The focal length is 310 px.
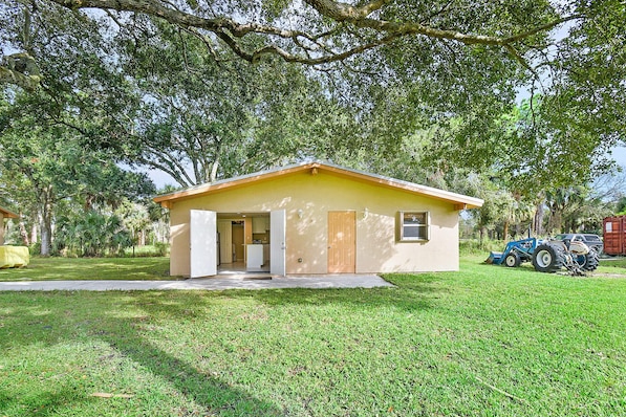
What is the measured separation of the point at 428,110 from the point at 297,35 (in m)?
4.32

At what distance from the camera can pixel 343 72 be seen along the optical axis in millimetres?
8265

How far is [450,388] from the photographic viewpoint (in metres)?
2.84

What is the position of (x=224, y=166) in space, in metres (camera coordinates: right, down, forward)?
(-4.47, -2.16, 15.60)

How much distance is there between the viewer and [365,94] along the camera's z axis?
28.1 ft

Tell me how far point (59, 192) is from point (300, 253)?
14.5m

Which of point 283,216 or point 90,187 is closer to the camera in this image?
point 283,216

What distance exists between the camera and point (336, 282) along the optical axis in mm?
7962

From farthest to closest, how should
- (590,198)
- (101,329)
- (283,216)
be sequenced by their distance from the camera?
(590,198), (283,216), (101,329)

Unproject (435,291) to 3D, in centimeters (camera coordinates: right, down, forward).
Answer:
(266, 180, 671)

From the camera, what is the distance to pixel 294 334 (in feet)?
13.6

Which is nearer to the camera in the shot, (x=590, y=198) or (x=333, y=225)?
(x=333, y=225)

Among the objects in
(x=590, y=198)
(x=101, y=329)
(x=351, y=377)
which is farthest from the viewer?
(x=590, y=198)

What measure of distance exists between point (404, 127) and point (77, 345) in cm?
865

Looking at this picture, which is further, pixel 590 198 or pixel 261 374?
pixel 590 198

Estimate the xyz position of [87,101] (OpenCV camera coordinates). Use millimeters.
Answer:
(-7161, -3418, 9725)

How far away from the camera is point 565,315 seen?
493 centimetres

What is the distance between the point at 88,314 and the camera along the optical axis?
198 inches

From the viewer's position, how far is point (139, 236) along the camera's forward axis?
18496 millimetres

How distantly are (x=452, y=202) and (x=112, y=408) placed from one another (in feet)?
30.9

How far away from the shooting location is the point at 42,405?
254cm

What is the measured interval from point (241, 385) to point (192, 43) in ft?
31.4

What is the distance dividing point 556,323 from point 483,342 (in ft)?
5.33
